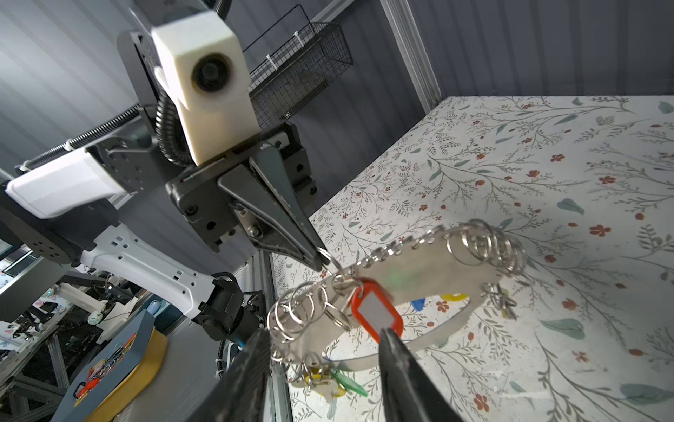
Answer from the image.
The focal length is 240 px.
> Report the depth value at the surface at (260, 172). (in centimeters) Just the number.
15.3
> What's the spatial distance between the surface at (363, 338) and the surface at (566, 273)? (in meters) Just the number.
0.269
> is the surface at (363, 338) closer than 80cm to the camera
Yes.
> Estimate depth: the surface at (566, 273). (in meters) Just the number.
0.275
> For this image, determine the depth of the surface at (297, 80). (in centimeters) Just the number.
61.6
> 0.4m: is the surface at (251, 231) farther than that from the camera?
No.
